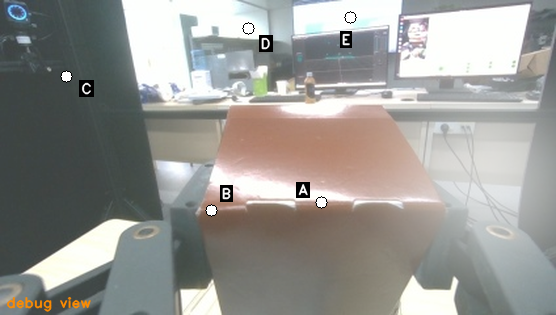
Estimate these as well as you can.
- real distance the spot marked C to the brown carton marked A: 166 cm.
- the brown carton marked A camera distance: 6 cm.
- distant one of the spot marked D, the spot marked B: The spot marked D.
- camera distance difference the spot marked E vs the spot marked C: 193 cm.
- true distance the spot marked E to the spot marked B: 368 cm.
